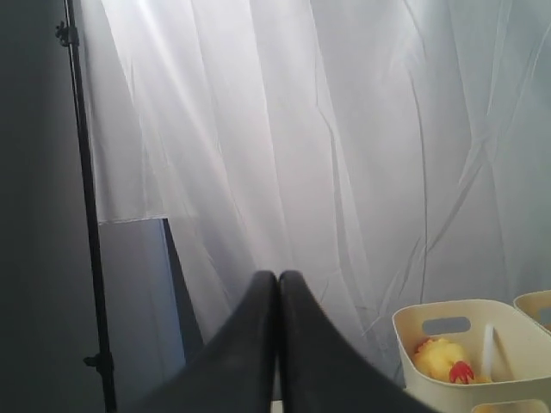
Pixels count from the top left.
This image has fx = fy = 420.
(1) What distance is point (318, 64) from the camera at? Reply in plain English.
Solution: In this image, the depth of point (318, 64) is roughly 83.4 centimeters.
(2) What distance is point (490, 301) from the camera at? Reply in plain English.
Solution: In this image, the depth of point (490, 301) is roughly 67.9 centimeters.
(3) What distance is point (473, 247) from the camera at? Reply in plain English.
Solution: In this image, the depth of point (473, 247) is roughly 83.5 centimeters.
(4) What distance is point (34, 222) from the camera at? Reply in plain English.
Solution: In this image, the depth of point (34, 222) is roughly 92.0 centimeters.
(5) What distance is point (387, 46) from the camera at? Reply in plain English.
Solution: In this image, the depth of point (387, 46) is roughly 82.4 centimeters.
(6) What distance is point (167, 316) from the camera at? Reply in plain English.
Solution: In this image, the depth of point (167, 316) is roughly 104.5 centimeters.
